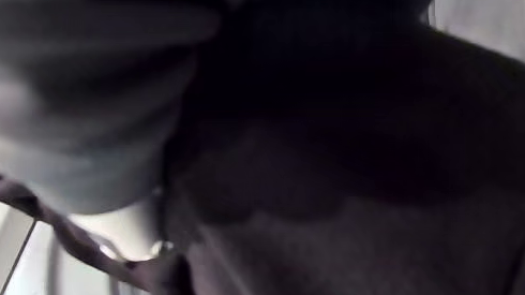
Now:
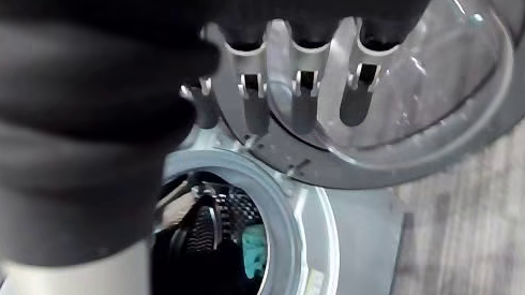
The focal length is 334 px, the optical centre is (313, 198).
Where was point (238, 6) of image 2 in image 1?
on the gripper
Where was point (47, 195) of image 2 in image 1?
out of view
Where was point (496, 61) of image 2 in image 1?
moved
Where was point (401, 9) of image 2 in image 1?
on the gripper
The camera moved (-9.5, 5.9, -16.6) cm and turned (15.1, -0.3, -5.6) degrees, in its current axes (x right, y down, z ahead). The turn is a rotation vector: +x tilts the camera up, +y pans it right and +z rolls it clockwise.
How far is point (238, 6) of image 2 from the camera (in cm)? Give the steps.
Same point in image 1: it moves with the camera, so can't triangulate
Estimated depth ≈ 8.1 cm
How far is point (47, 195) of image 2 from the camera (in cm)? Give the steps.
Same point in image 1: out of view, so can't triangulate
Estimated depth ≈ 66.7 cm
